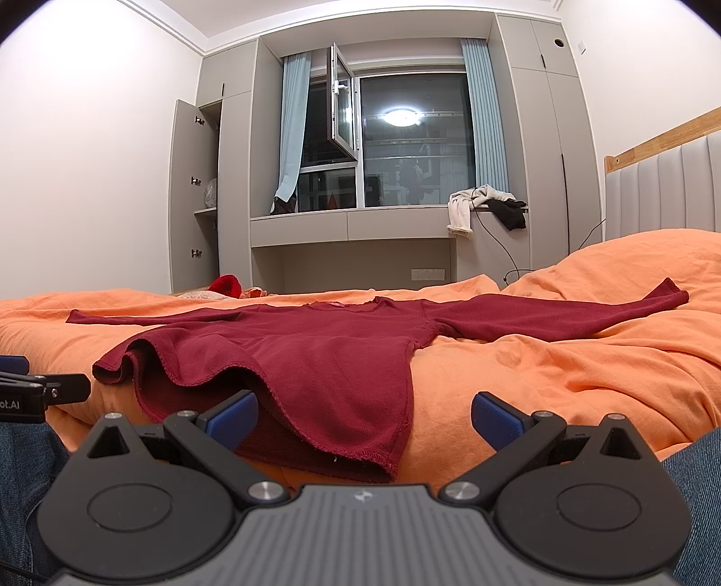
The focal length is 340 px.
distance from camera to the spot at (246, 208)?
Depth: 6.8 ft.
Tell me how far into the scene the spot at (289, 455) sits, measured from the camera.
Depth: 0.8 ft.
how far apart the spot at (292, 119) and the spot at (246, 208)
Around 2.9 ft, point to point.
Distance from camera to the spot at (170, 235): does it exceed 10 ft? Return a boolean.
false
is the spot at (613, 246) more distant from the lens than the spot at (355, 194)
Return a boolean.
false
What distance separates the spot at (166, 90) from the camera?
It's roughly 5.5 ft from the lens.
From where this photo was taken, how far away is the spot at (292, 119)?
Depth: 7.6 ft.
Using depth, how far is the spot at (170, 235) from the spot at (355, 194)?
roughly 4.8 ft
